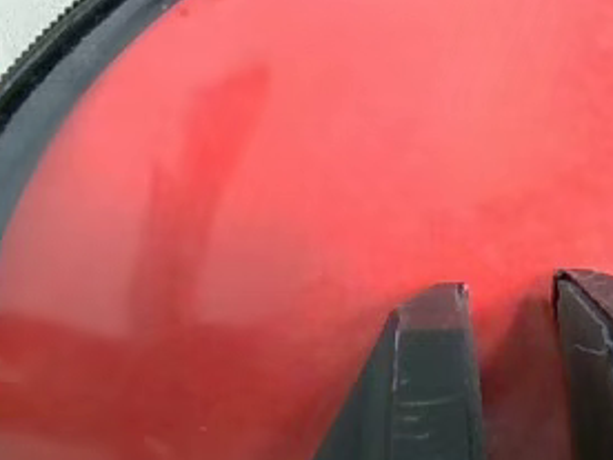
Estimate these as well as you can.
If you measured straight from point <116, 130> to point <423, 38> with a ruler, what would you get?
About 0.047 metres apart.

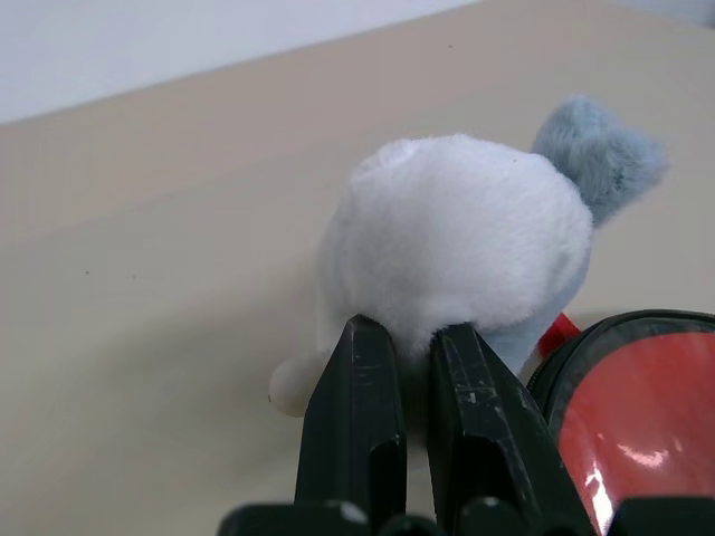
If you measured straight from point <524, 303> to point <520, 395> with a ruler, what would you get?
About 0.023 metres apart.

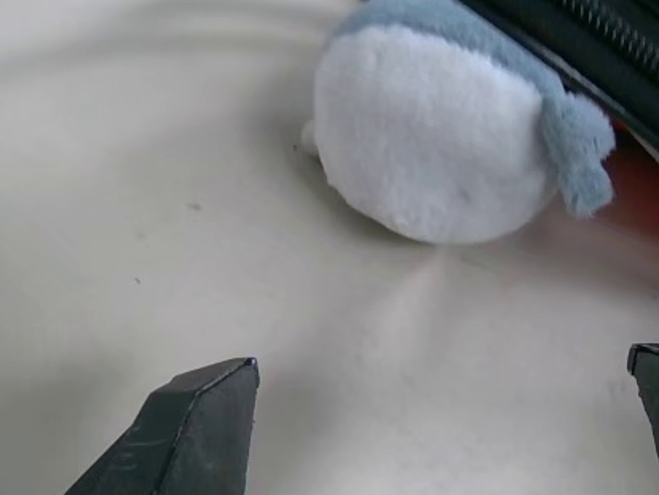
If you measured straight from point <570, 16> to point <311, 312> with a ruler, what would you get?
About 0.101 metres apart.

